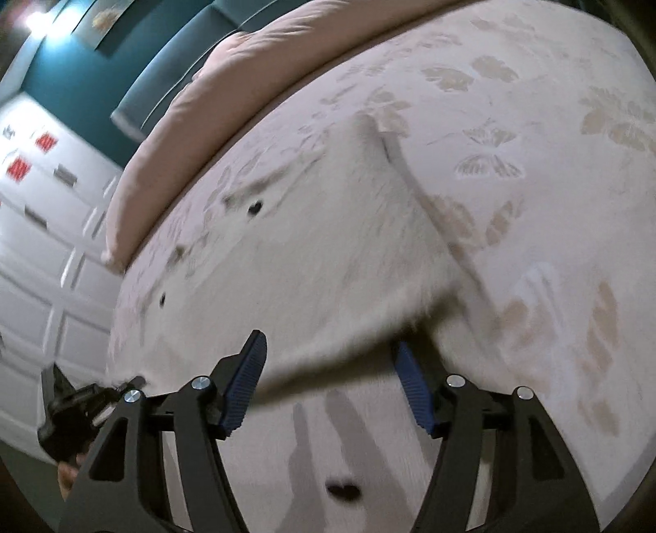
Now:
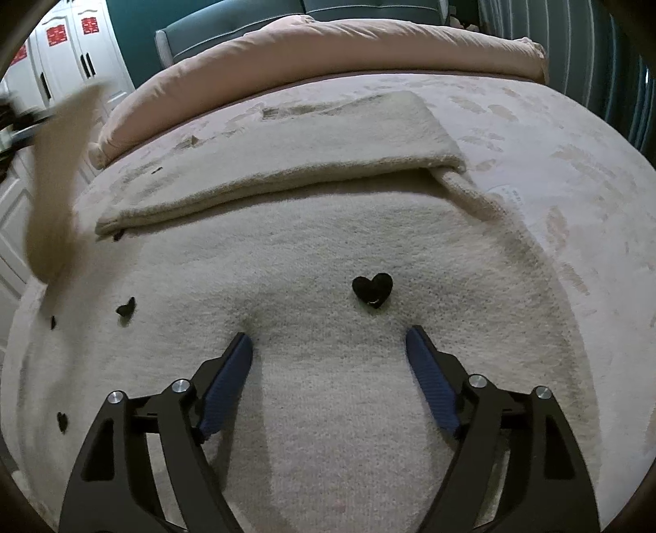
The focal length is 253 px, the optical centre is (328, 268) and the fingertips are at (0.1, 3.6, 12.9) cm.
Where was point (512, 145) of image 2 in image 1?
[531, 139]
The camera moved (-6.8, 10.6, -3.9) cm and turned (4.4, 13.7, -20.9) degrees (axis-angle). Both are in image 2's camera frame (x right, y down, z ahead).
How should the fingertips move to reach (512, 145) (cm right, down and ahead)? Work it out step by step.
In image 1: (531, 139)
Lens distortion: too large to triangulate
Depth ~ 19.2 cm
Right of the camera ~ 19.7 cm
Down from the camera ~ -13.2 cm
Offset = (right, down, depth) - fingertips = (19.7, -13.2, 19.2) - (0.1, 3.6, 12.9) = (19.6, -16.8, 6.3) cm
Would closing now pinch that exact spot? no
